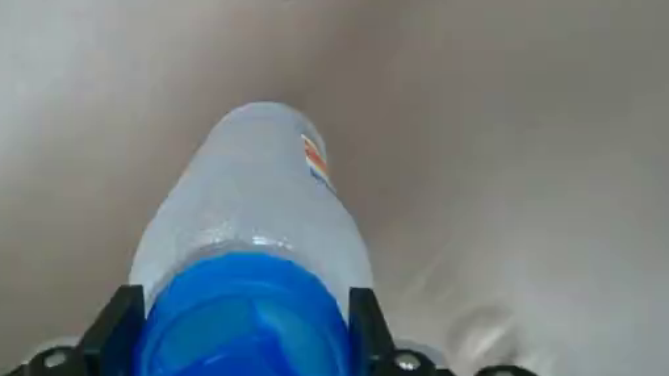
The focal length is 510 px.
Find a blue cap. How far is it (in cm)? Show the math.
Position in the image: (242, 354)
Endpoints: (136, 351), (347, 351)
Size in pixels = 347 - 136 = 211 px
Actual size ≈ 5.5 cm
Depth = focal length × actual size / size in pixels = 510 × 5.5 / 211 = 13.3 cm
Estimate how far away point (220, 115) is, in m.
0.39
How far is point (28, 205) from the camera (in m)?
0.40
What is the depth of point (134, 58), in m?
0.38
